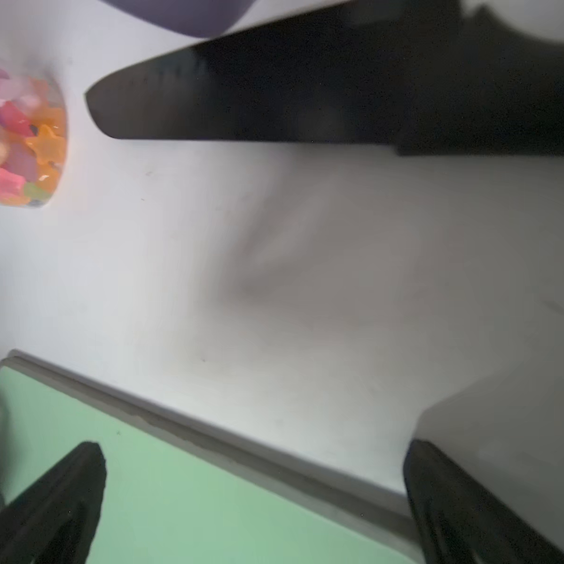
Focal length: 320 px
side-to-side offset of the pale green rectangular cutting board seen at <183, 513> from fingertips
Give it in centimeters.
3 cm to the left
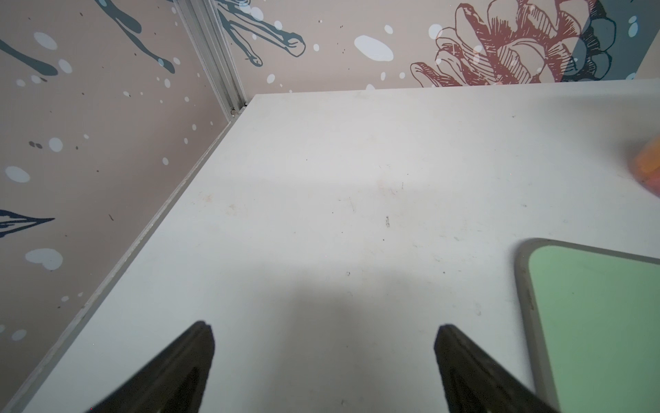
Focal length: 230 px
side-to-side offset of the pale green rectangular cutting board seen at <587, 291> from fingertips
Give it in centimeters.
18 cm to the right
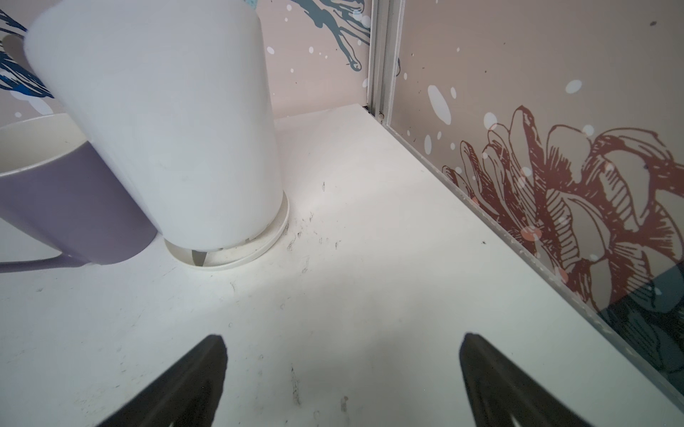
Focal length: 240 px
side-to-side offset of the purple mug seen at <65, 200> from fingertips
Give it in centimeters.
19 cm to the left
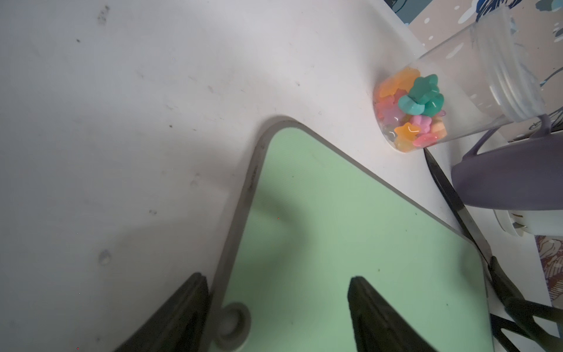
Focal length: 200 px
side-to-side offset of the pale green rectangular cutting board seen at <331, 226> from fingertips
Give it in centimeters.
3 cm to the right
